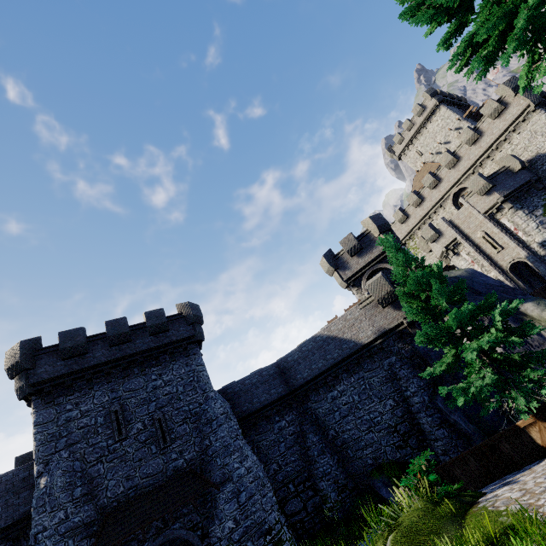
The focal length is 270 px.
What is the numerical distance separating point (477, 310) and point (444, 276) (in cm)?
246

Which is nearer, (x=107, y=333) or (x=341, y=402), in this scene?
(x=107, y=333)

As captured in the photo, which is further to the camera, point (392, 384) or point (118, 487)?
point (392, 384)

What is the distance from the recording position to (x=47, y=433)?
15055 mm

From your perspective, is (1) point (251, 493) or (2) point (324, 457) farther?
(2) point (324, 457)

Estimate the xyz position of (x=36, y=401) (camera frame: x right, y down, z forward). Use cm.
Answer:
(-1369, 742, 1578)

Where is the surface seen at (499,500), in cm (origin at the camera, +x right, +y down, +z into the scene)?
(545, 548, 657)

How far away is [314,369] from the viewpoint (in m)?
20.7

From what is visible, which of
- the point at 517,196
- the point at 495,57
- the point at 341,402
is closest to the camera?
the point at 495,57

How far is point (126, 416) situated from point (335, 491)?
14.0 metres

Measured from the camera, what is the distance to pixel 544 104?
27125 mm

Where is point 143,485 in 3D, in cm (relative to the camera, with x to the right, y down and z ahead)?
(-710, 1170, 1500)

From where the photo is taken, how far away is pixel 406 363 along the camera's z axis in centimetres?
1750

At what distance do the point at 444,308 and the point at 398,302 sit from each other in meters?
5.73

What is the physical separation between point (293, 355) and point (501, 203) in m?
25.1

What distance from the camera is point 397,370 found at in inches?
694

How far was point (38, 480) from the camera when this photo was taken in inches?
546

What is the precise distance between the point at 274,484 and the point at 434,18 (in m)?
26.5

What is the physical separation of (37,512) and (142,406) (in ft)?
19.6

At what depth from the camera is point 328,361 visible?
2020 cm

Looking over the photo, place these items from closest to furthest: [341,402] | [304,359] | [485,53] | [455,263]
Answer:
[485,53]
[341,402]
[304,359]
[455,263]

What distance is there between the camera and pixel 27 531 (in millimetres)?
14836

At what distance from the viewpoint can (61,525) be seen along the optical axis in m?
12.8
